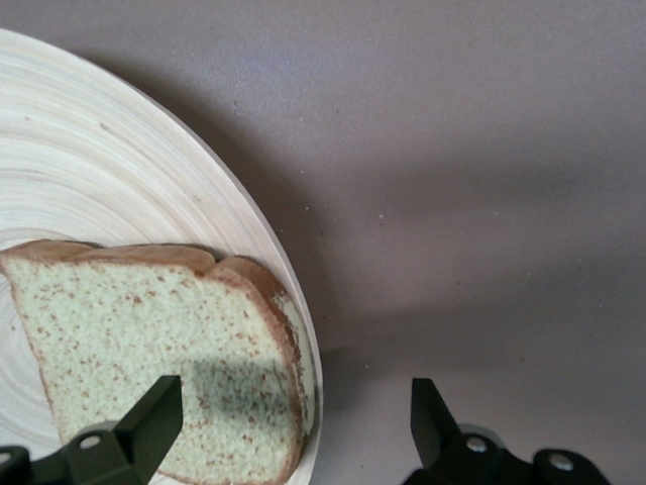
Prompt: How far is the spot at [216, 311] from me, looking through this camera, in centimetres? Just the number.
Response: 14.7

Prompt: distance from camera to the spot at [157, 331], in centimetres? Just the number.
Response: 15.6

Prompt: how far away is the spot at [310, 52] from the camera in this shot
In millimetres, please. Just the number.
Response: 165

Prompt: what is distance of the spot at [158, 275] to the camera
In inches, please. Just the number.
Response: 5.8

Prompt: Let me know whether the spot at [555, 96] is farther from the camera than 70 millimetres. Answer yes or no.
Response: yes

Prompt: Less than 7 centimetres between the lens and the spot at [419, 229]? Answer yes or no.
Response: no

